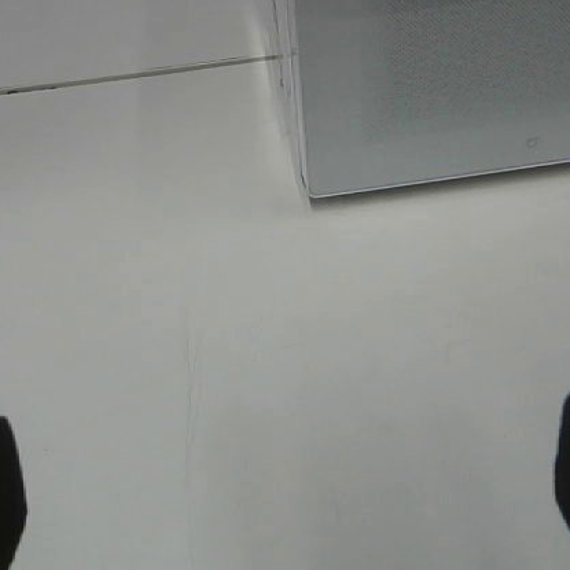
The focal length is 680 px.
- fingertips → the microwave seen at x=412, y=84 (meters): 0.388
